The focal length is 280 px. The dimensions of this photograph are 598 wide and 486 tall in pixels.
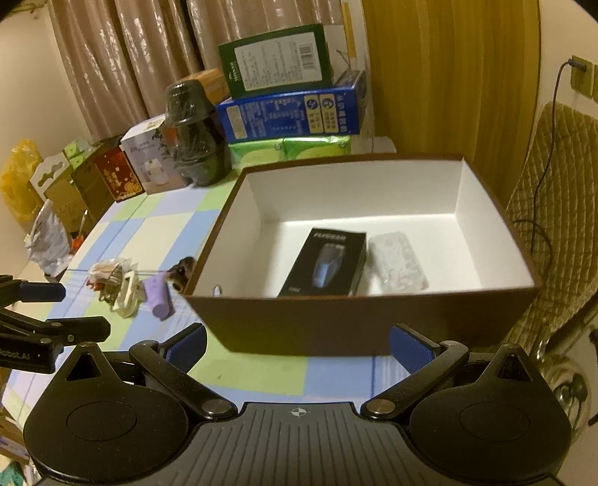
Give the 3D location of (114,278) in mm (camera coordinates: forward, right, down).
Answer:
(415, -321, 35)

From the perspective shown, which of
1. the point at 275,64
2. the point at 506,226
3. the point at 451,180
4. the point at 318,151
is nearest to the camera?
the point at 506,226

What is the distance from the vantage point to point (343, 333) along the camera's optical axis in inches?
10.18

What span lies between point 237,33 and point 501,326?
5.202ft

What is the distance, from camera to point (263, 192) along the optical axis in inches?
17.25

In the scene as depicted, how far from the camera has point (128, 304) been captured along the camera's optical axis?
15.33 inches

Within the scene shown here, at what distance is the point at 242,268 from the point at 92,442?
353 millimetres

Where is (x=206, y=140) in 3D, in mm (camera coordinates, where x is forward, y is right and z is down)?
(552, -198, -259)

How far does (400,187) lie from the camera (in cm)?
39.8

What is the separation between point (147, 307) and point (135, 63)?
1610 mm

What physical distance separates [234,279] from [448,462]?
342 mm

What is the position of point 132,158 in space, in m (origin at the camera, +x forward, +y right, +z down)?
(0.592, -0.421, -0.256)

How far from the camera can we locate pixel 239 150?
1.818 feet

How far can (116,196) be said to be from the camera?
26.69 inches

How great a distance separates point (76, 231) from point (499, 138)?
5.807ft

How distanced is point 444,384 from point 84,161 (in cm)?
156.4

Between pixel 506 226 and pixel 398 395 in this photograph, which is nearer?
pixel 398 395

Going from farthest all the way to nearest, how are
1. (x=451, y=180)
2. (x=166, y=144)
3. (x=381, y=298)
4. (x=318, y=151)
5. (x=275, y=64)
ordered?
(x=166, y=144), (x=318, y=151), (x=275, y=64), (x=451, y=180), (x=381, y=298)

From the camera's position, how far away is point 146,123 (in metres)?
0.570

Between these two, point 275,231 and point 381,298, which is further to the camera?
point 275,231

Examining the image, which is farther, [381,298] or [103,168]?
[103,168]

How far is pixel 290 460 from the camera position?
4.2 cm

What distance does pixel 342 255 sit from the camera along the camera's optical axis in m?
0.344
